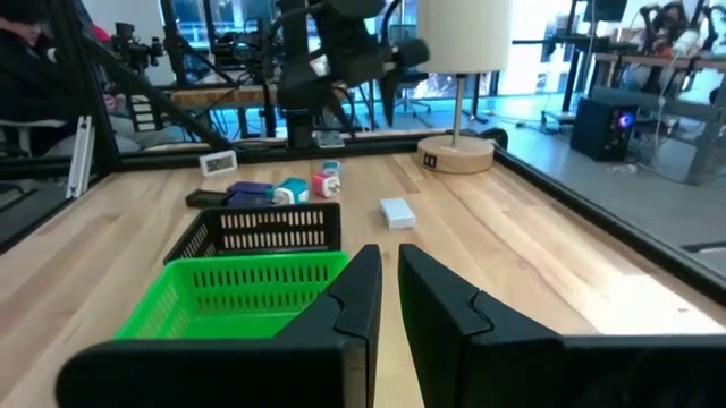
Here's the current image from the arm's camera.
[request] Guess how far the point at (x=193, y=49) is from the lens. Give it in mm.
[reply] 1740
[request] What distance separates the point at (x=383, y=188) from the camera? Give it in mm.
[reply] 597
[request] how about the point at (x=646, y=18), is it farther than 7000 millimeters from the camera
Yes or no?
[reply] No.
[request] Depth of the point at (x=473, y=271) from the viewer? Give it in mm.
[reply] 388
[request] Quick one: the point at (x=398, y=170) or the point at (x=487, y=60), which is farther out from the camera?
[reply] point at (x=398, y=170)
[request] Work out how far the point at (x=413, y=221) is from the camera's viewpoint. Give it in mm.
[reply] 479
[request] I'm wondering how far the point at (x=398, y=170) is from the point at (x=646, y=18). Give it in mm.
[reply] 3927
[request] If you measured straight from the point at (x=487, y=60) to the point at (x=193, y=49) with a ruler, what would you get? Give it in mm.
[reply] 1614
